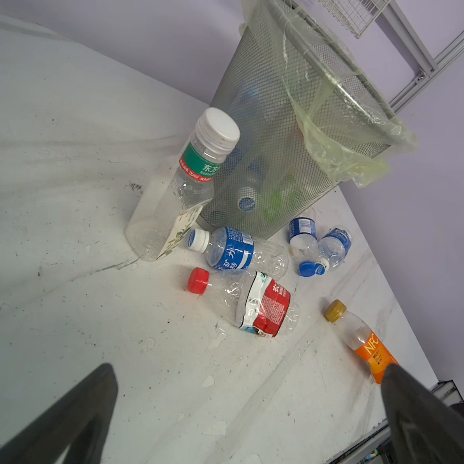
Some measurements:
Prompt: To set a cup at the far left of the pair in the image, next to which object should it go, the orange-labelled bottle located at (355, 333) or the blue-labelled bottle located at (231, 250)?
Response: the blue-labelled bottle

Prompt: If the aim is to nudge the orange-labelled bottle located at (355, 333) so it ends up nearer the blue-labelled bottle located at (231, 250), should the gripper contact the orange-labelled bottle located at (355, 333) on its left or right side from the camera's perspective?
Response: right

